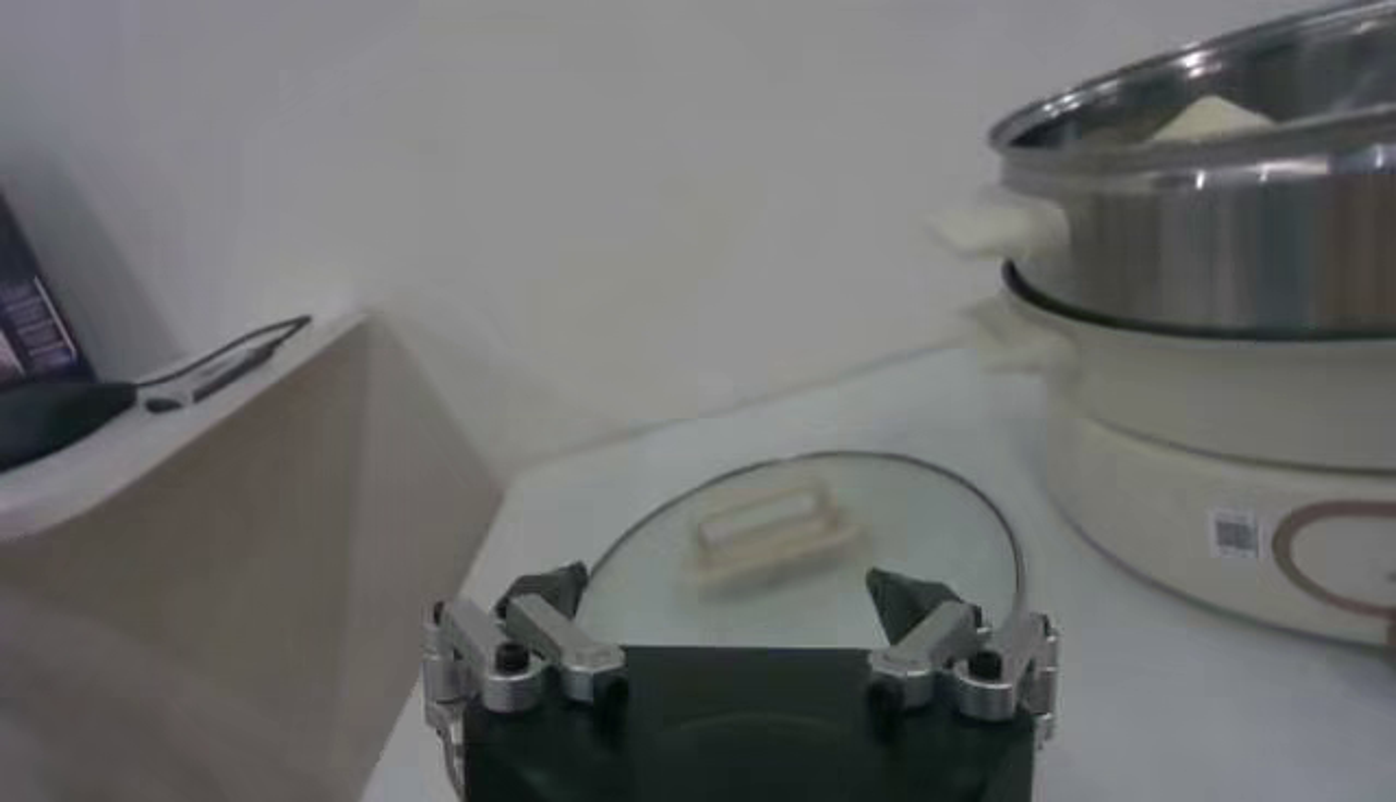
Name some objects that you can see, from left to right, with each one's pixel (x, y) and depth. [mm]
black computer mouse: [38, 419]; 465 mm
glass pot lid: [768, 554]; 429 mm
white electric cooker: [1196, 245]; 258 mm
stainless steel steamer pot: [1285, 227]; 236 mm

